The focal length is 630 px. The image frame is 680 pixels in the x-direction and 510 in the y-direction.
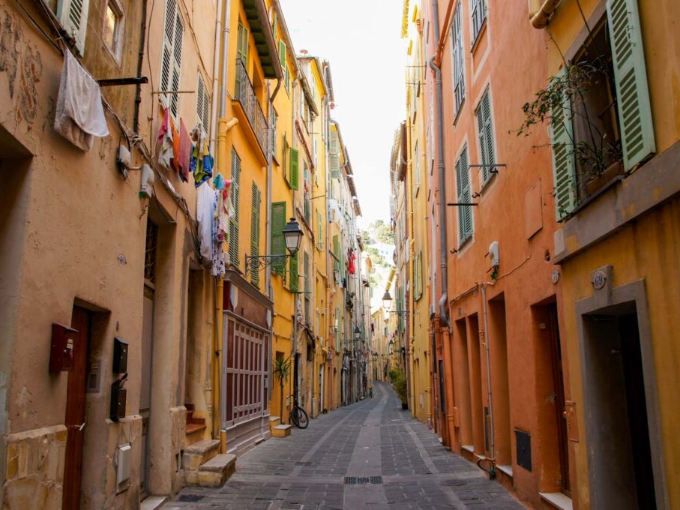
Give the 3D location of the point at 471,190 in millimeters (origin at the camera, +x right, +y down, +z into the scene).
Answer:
(2279, -1120, 10856)

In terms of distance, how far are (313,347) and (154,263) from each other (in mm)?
16209

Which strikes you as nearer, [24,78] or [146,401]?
[24,78]

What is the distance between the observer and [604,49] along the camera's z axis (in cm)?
557

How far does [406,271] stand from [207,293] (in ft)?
58.7

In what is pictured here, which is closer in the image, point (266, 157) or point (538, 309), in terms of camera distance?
point (538, 309)

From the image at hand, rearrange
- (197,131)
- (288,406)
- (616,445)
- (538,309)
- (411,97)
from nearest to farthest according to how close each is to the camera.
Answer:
(616,445) → (538,309) → (197,131) → (288,406) → (411,97)

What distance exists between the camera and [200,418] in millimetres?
9879

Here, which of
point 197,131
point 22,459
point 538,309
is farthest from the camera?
point 197,131

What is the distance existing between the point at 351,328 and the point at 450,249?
31338 mm

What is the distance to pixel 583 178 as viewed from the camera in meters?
5.82

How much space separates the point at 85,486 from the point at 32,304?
2.24m

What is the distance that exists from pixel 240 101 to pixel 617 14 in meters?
8.46

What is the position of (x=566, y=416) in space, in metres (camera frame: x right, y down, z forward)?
(2.24, 1.60, 6.21)

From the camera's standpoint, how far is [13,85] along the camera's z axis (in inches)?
164

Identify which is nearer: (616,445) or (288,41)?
(616,445)

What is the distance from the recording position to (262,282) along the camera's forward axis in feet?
49.8

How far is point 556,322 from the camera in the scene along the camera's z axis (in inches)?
294

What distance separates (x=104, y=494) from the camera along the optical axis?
5859 mm

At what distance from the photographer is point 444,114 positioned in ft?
46.1

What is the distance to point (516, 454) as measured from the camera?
8113mm

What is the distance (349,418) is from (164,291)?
16.0 m

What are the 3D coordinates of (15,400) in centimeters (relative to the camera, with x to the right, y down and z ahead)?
(-220, 98, 426)
